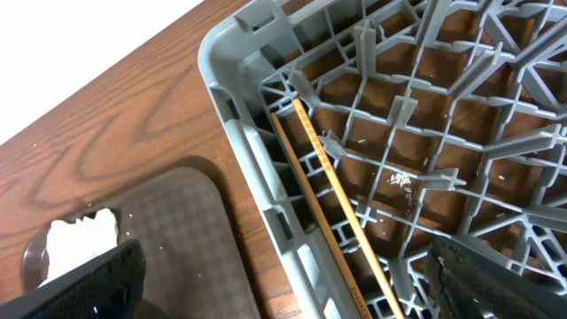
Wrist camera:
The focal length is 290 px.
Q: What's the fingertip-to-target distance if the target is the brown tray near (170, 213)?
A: 10.1 inches
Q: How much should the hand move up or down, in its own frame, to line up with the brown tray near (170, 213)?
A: 4.6 inches down
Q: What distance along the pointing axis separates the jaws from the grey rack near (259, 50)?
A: 7.3 inches
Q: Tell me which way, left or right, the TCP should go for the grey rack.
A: left
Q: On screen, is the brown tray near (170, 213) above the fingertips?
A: yes
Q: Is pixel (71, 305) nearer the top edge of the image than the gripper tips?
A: no
